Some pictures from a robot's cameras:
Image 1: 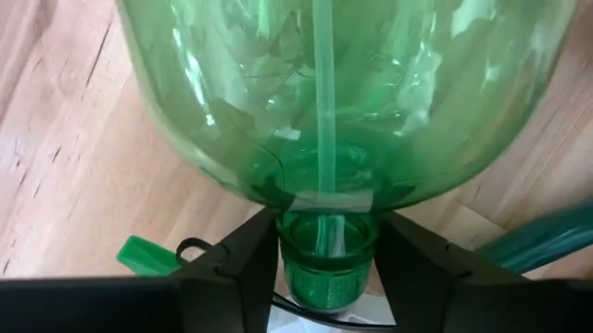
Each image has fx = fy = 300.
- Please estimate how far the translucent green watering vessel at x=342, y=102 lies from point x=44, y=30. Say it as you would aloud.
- Thirteen centimetres
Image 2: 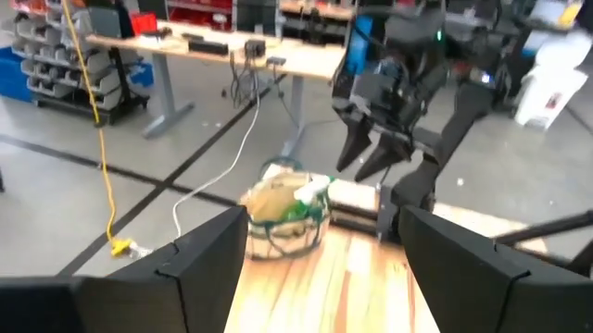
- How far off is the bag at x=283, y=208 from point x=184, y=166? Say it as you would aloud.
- One hundred eighty-five centimetres
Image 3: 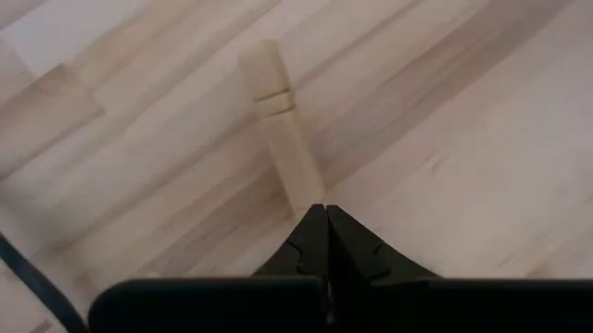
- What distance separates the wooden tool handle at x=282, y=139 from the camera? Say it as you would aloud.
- Thirteen centimetres
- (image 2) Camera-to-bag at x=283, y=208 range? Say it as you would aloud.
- Sixty-six centimetres
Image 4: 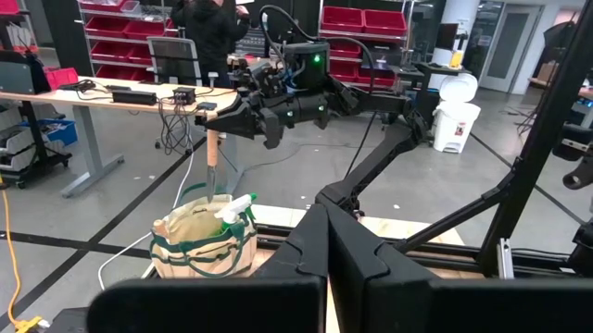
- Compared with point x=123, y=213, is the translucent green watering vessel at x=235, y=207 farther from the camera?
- No
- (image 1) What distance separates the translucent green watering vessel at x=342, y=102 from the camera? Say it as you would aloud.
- Eleven centimetres
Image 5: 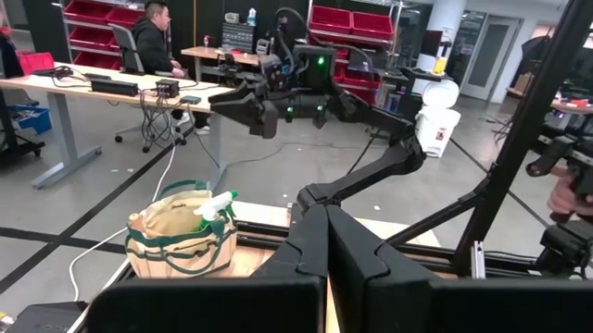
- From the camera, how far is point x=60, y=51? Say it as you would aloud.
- Four hundred thirty-four centimetres
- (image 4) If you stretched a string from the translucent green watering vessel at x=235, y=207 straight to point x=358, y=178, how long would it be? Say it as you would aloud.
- Twenty-eight centimetres
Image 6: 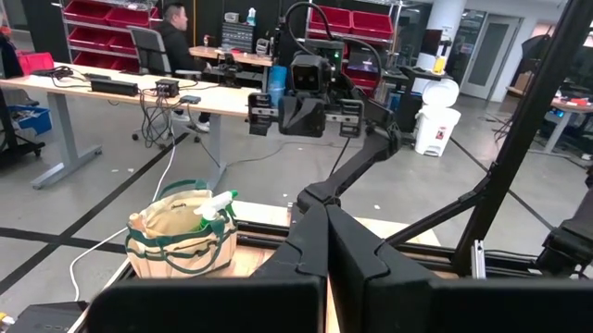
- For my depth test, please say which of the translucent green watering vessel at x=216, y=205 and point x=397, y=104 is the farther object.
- Point x=397, y=104
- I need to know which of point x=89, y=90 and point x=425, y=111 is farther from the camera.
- Point x=425, y=111
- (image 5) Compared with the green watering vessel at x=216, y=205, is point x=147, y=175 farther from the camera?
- Yes
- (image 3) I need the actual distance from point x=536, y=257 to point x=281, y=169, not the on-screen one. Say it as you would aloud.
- Sixteen centimetres
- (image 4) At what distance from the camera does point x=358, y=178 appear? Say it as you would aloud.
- Sixty-nine centimetres
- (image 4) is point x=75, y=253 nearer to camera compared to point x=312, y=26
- Yes
